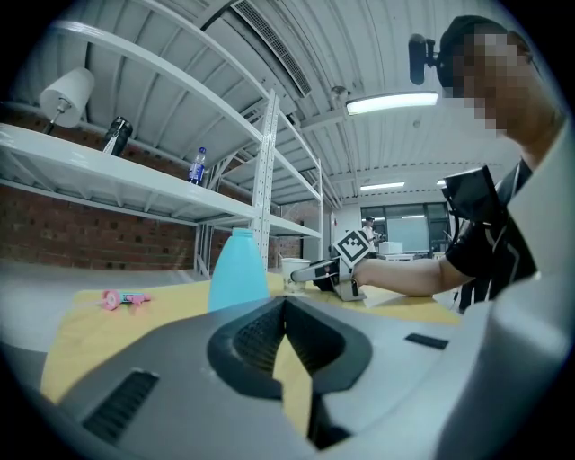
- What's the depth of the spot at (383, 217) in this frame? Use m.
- Approximately 4.45 m.
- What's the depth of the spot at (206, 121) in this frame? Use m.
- Approximately 0.50 m.
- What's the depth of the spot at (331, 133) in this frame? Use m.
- Approximately 2.07 m.
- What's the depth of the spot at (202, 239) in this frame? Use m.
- Approximately 0.90 m.
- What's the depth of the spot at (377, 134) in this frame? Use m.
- Approximately 1.88 m.
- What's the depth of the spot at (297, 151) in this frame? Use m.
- Approximately 1.27 m.
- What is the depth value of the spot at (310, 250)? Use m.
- Roughly 2.36 m from the viewpoint.
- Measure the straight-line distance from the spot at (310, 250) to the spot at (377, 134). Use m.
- Estimated: 2.47 m.
